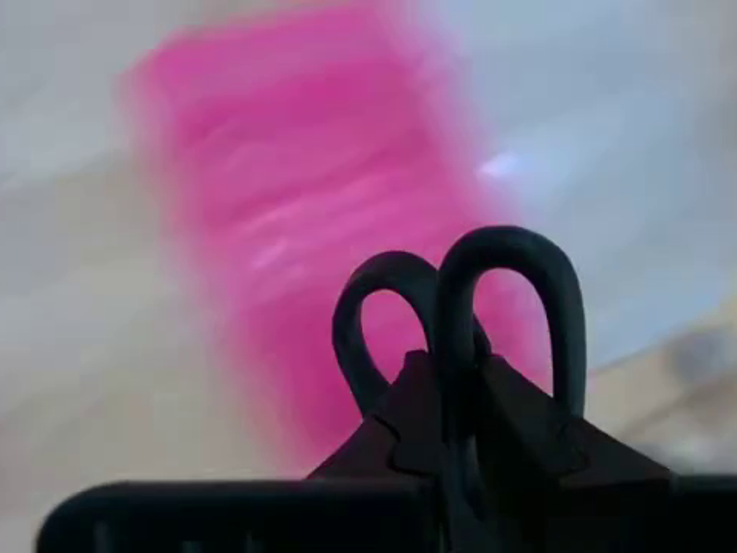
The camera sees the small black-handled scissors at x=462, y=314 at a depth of ninety-six millimetres.
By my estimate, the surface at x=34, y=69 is two hundred forty-eight millimetres from the camera.
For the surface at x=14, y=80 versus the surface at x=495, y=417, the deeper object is the surface at x=14, y=80.
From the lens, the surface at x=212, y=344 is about two hundred forty-seven millimetres away.
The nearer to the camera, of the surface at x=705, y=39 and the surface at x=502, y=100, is the surface at x=502, y=100.
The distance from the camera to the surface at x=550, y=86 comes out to two hundred ninety-nine millimetres.
